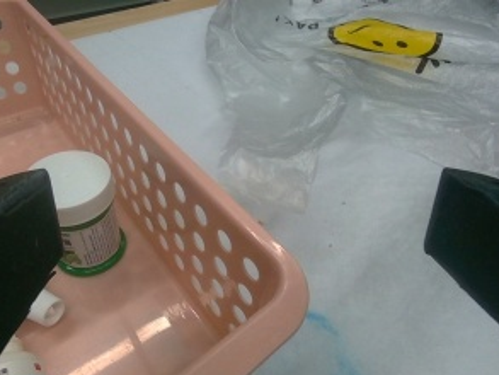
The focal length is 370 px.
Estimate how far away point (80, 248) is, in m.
0.18
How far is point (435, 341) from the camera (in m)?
0.18
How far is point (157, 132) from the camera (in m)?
0.15
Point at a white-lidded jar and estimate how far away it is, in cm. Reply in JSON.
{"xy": [77, 169], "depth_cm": 17.5}
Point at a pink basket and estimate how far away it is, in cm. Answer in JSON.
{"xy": [176, 321], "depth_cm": 18.3}
